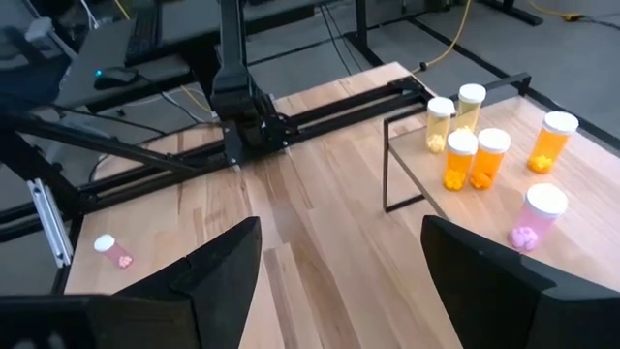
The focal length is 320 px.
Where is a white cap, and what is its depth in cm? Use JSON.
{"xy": [472, 91], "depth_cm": 34.8}
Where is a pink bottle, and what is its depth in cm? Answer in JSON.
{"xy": [545, 204], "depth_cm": 23.7}
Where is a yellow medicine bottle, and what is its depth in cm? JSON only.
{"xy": [560, 122], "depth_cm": 29.2}
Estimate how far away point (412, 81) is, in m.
0.703
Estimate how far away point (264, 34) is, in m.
3.223
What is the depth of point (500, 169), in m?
0.338
